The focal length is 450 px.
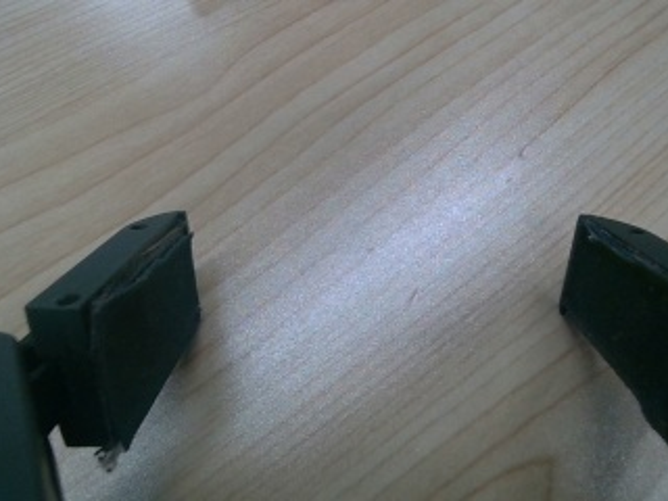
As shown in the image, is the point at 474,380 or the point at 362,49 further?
the point at 362,49

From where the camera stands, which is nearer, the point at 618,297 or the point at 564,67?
the point at 618,297

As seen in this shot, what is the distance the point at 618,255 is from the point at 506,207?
4.0 centimetres

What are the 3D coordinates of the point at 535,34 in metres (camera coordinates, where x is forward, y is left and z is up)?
(0.139, -0.063, 0.068)

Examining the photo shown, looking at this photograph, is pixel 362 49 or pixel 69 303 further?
pixel 362 49

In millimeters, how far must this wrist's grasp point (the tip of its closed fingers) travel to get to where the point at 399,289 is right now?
9

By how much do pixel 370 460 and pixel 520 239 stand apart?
6.3 centimetres

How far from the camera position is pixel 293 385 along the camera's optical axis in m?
0.097

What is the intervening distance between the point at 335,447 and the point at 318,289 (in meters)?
0.034

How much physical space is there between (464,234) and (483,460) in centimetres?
5.1

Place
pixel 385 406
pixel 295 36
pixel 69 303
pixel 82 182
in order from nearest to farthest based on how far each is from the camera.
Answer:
pixel 69 303 → pixel 385 406 → pixel 82 182 → pixel 295 36

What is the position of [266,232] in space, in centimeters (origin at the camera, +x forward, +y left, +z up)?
(11.1, 1.6, 0.4)

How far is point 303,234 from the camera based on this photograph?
11.1 cm

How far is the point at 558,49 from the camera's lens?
0.136 m

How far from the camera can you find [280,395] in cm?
9.6

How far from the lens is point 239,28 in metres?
0.139

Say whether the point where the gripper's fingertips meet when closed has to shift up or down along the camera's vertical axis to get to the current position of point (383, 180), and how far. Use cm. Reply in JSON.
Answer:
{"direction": "up", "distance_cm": 2.0}

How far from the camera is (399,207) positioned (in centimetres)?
11.4

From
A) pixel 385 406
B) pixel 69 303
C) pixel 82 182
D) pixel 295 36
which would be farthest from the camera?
pixel 295 36

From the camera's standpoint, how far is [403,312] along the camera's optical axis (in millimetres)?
103

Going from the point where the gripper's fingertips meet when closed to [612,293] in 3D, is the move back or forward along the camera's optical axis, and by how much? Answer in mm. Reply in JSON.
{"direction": "back", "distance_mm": 32}

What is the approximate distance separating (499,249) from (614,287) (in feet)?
0.108

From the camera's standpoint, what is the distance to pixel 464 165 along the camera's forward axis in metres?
0.119

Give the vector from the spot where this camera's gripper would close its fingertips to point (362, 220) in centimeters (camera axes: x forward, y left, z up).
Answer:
(0.2, 0.7, 1.0)

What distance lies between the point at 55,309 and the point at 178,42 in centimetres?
10.3

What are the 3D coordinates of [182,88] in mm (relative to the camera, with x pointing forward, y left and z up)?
(130, 43, 46)

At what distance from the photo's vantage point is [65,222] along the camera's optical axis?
0.370 feet
